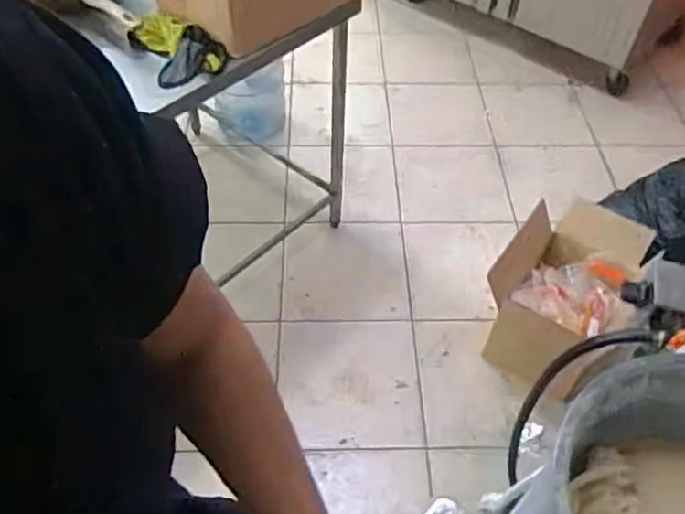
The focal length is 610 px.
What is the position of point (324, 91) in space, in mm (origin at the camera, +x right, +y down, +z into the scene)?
(-77, -696, 2558)

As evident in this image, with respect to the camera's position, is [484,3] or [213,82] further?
[484,3]

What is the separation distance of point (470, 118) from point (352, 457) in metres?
1.470

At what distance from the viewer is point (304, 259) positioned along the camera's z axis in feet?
6.733

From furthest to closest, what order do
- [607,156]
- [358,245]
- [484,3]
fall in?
[484,3] > [607,156] > [358,245]

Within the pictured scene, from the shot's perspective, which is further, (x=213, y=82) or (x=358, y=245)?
(x=358, y=245)

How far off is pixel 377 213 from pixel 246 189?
1.582 feet

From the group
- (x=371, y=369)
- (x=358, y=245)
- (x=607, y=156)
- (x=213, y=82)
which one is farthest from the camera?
(x=607, y=156)

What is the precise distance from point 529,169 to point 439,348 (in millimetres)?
871

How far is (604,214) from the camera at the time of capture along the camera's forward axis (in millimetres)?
1776

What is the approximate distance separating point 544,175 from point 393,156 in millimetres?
564

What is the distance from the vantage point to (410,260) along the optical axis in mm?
2015

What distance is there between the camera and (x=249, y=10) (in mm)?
1295

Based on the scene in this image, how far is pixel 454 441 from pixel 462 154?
116.4 centimetres

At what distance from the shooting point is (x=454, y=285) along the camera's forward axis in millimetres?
1931

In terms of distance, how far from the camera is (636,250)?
165.9 cm

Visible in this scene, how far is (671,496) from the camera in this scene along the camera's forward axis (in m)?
0.715

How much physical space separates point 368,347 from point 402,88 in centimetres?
129.2

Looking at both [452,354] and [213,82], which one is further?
[452,354]

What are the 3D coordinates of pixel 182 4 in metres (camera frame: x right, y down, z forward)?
(-0.337, -0.533, 1.287)

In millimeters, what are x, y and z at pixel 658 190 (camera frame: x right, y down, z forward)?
(997, -209, 1923)

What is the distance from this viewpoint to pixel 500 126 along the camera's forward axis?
2.437 metres

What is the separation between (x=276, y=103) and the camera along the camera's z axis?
2324 mm
